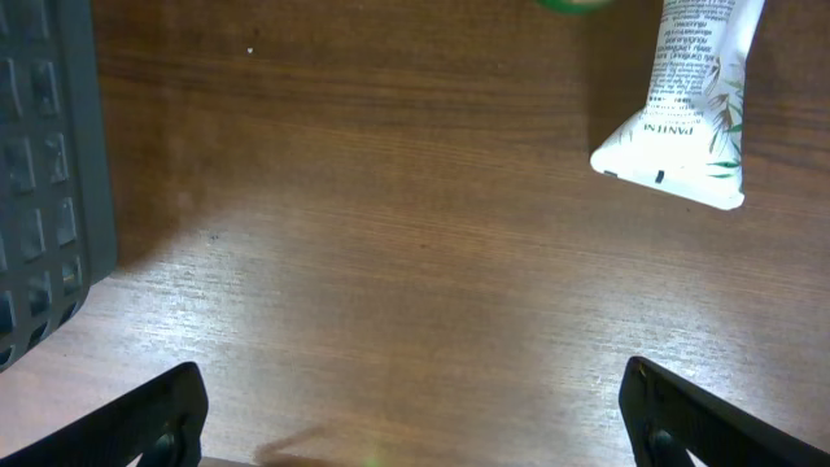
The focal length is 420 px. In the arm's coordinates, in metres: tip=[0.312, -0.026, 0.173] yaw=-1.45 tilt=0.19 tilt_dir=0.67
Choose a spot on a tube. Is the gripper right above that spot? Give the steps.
Tube: pixel (672, 149)
Going straight down, the gripper lands at: (443, 204)
Offset right in the image ≈ 0.114 m
Offset up in the image ≈ 0.042 m
Image right, in the arm's axes = (cos(yaw), sin(yaw)) = (cos(-1.45), sin(-1.45)) = (0.121, -0.993)
Image up, in the arm's axes = (-sin(yaw), cos(yaw)) = (0.993, 0.121)
Move = offset right * image right + offset up * image up = 0.114 * (0.121, -0.993) + 0.042 * (0.993, 0.121) = (0.056, -0.108) m
Goal = tip + move = (0.312, -0.026) + (0.056, -0.108) = (0.368, -0.134) m
Distance to move = sqrt(0.056^2 + (-0.108)^2) = 0.122 m
Lined up (within 0.02 m)? 0.122 >= 0.02, so no
